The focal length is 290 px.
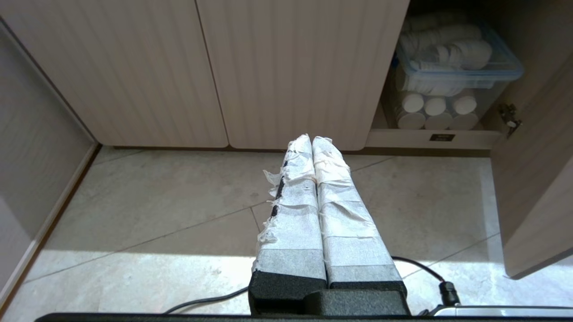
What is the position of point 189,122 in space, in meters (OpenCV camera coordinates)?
(-0.281, -0.121, 0.825)

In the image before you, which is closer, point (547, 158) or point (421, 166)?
point (547, 158)

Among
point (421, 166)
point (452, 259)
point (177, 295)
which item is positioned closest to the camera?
point (177, 295)

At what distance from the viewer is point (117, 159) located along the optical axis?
3.104ft

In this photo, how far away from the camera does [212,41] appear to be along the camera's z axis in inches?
24.57

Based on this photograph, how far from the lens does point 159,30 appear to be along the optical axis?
1.990ft

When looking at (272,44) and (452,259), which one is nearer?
(272,44)

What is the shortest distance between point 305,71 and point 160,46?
0.327 meters

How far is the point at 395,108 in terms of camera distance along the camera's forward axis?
90.8cm

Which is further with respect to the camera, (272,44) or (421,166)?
(421,166)

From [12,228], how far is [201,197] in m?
0.442

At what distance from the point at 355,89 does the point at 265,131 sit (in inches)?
11.08

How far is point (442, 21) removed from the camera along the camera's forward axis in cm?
91.6

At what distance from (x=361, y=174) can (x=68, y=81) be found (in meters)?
0.838

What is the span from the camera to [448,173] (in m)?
0.914

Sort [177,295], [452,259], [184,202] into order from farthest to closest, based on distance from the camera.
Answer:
[184,202], [452,259], [177,295]

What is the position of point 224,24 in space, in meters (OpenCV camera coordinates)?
(-0.130, -0.289, 0.593)

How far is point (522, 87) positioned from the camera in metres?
0.772

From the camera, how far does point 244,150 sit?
96.7 centimetres

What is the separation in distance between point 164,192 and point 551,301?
1.029m

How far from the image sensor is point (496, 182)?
2.842 feet

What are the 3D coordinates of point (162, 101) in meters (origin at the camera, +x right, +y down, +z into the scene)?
(-0.329, -0.168, 0.763)

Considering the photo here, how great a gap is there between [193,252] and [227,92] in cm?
42.2
